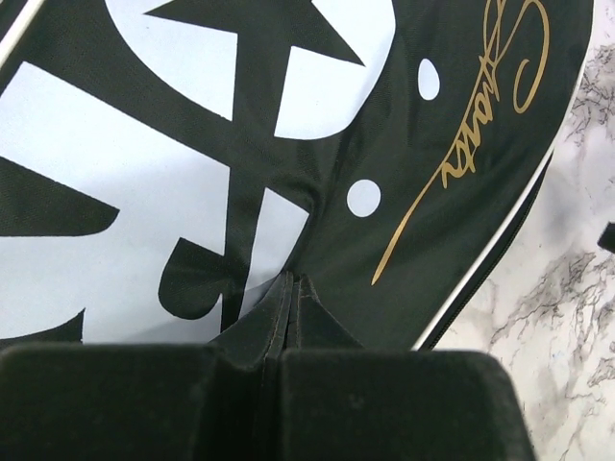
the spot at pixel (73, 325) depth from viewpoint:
0.122 m
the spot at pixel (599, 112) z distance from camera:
0.295 m
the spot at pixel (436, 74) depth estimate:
0.179 m
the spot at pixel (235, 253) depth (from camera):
0.143 m
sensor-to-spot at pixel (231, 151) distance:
0.139 m
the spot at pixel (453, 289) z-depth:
0.190 m
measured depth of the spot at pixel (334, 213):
0.161 m
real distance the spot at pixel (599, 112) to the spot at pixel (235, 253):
0.317 m
